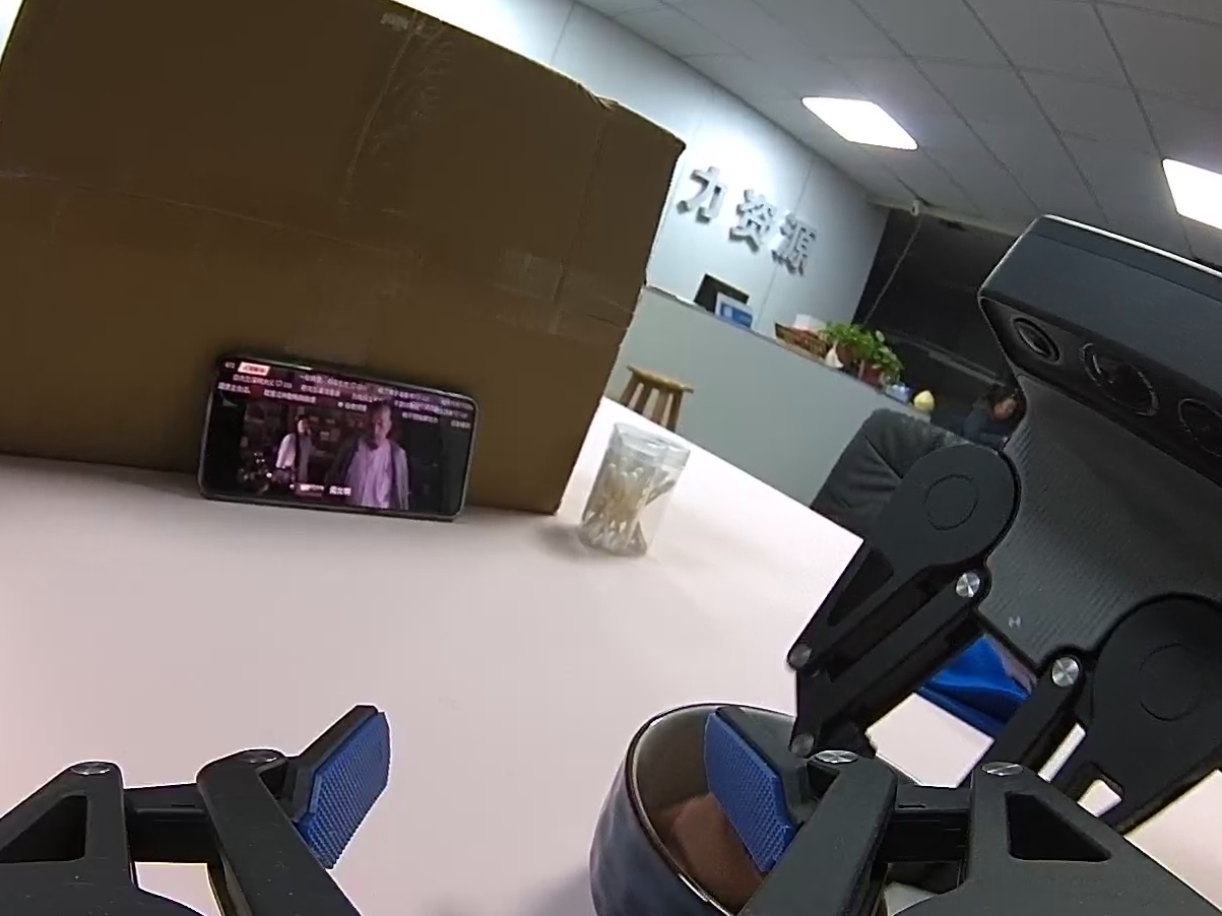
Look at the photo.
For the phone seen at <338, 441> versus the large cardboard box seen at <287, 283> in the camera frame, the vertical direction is down.
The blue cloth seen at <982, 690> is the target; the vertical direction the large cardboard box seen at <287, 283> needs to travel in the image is down.
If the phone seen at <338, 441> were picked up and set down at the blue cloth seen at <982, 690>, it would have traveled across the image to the right.
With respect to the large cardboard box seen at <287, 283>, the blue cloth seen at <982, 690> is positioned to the right in the frame.
